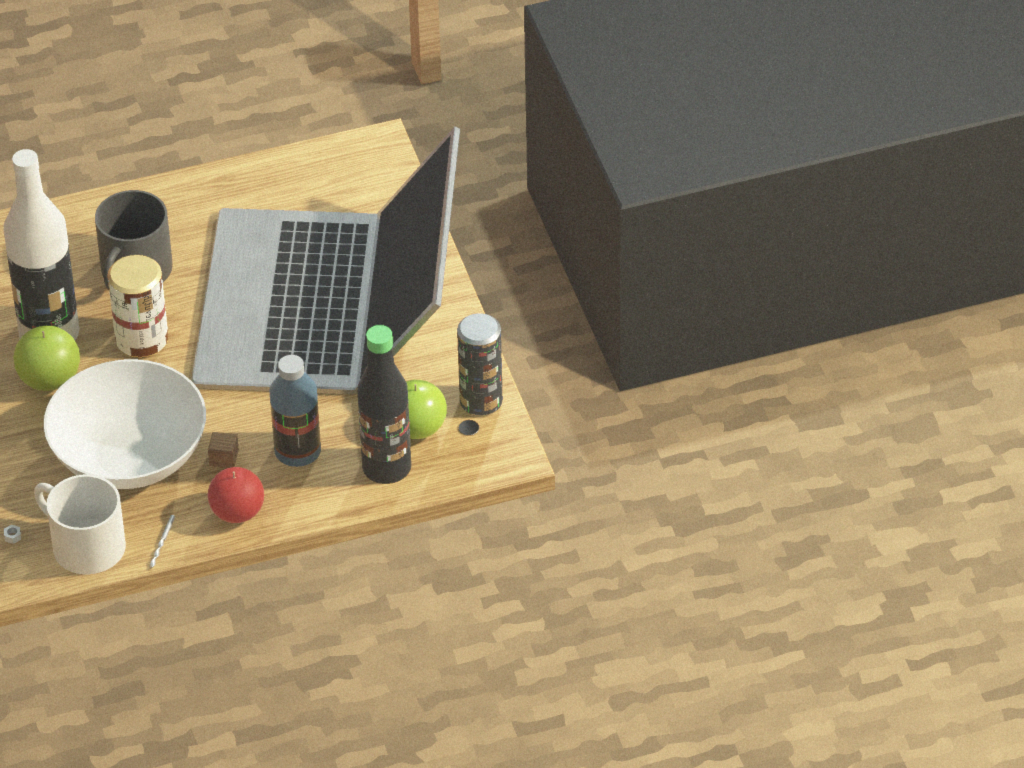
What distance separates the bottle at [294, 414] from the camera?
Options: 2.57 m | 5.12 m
5.12 m
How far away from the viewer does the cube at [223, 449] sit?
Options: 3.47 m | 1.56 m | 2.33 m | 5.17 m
5.17 m
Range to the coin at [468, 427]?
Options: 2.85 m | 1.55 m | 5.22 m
5.22 m
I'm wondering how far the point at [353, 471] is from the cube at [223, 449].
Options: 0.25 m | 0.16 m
0.16 m
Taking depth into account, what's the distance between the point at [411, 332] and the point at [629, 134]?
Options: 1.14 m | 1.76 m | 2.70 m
1.14 m
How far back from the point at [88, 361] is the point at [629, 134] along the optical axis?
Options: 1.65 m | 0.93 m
0.93 m
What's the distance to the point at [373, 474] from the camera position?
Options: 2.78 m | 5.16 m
5.16 m
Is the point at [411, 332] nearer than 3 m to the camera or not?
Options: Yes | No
No
